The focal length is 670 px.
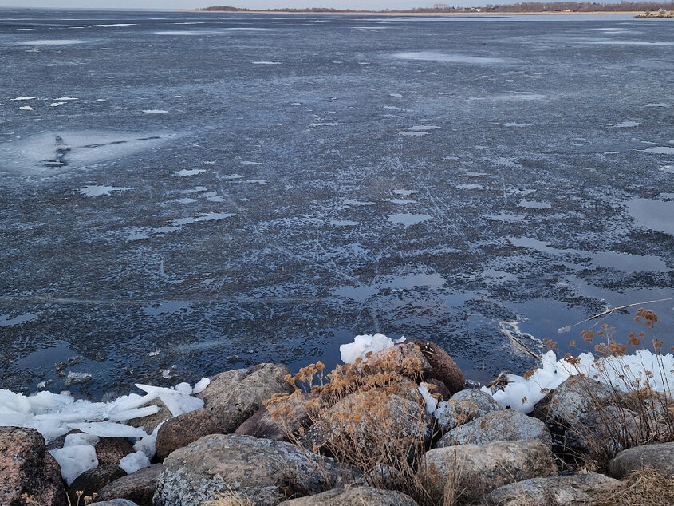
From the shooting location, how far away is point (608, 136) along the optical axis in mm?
12219

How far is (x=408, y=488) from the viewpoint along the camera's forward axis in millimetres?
3458

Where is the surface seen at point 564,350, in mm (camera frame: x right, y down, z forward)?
(1848, 793, 5401)

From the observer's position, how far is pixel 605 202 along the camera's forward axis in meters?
8.52

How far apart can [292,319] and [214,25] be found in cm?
7376

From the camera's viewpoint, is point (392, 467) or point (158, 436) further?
point (158, 436)

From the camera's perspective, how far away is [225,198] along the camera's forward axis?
8.96m

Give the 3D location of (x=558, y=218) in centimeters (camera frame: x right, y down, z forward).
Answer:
(268, -42, 796)

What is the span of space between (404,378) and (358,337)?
0.84m

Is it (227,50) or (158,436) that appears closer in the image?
(158,436)

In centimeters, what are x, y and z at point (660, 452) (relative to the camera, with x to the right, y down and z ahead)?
(164, 101, 338)

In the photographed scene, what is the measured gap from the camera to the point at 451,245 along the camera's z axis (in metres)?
7.26

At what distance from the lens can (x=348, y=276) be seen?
666cm

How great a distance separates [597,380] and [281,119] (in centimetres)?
1065

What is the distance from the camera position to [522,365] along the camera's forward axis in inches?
208

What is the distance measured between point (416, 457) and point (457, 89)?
50.2 ft

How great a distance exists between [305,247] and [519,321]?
255 centimetres

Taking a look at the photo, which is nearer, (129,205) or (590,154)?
(129,205)

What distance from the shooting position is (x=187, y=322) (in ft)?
19.3

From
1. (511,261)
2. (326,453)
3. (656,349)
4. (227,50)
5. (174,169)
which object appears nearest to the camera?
(656,349)

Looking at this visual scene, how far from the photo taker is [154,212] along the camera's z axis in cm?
840

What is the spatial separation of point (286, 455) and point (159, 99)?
14.6 m

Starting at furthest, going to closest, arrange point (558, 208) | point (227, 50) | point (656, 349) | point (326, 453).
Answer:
1. point (227, 50)
2. point (558, 208)
3. point (326, 453)
4. point (656, 349)
